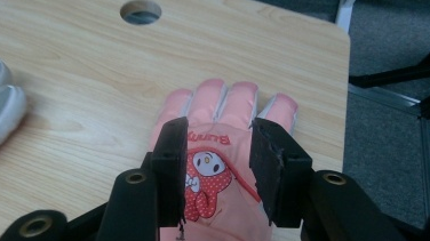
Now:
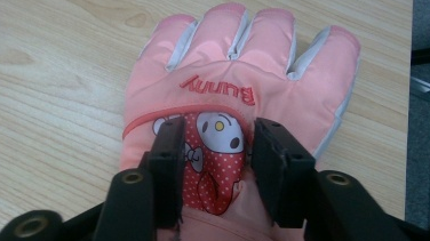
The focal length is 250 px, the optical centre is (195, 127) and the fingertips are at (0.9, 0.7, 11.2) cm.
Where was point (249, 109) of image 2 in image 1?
[227, 147]
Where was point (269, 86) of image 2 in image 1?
[238, 135]
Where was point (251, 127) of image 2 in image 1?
[228, 158]
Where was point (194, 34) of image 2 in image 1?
[191, 104]
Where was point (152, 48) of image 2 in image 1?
[164, 116]
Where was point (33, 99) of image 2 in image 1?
[87, 155]
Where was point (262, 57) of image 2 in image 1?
[233, 119]
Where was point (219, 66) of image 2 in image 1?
[206, 126]
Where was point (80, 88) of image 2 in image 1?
[116, 145]
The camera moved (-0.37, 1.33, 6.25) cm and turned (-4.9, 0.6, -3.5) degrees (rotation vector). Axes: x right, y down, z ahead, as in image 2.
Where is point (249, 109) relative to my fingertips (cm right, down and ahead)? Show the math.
Same point in image 1: (227, 147)
Lens distortion: small
With the camera's turn undone = (227, 147) rotated by (4.9, -0.6, 3.5) degrees = (224, 127)
Parallax in x = 224 − 249 = -25 px
Pixels from centre = 224 − 195 = 29 px
Depth = (focal length × move right − pixels from centre × move ahead) ÷ parallax = (250 × (-0.37) − 29 × 6.25) ÷ (-25) = (-92.5 − 181.25) ÷ (-25) = -273.75 ÷ (-25) = 10.9 cm
Right of the camera = (x − centre x) × depth ÷ focal length = (249 − 195) × 10.9 ÷ 250 = 2.4 cm
Down from the camera = (y − centre y) × depth ÷ focal length = (109 − 127) × 10.9 ÷ 250 = -0.8 cm
Offset = (right, down, depth) − fingertips = (2.4, -0.8, 10.9) − (0.9, 0.7, 11.2) = (1.5, -1.5, -0.3) cm
Between the fingers? maybe
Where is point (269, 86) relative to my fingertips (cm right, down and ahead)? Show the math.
Same point in image 1: (238, 135)
Lens distortion: small
With the camera's turn undone = (238, 135) rotated by (4.9, -0.6, 3.5) degrees = (235, 116)
Parallax in x = 235 − 269 = -34 px
Pixels from centre = 235 − 195 = 40 px
Depth = (focal length × move right − pixels from centre × move ahead) ÷ parallax = (250 × (-0.37) − 40 × 6.25) ÷ (-34) = (-92.5 − 250) ÷ (-34) = -342.5 ÷ (-34) = 10.1 cm
Right of the camera = (x − centre x) × depth ÷ focal length = (269 − 195) × 10.1 ÷ 250 = 3.0 cm
Down from the camera = (y − centre y) × depth ÷ focal length = (86 − 127) × 10.1 ÷ 250 = -1.7 cm
Offset = (right, down, depth) − fingertips = (3.0, -1.7, 10.1) − (0.9, 0.7, 11.2) = (2.1, -2.4, -1.1) cm
Between the fingers? no
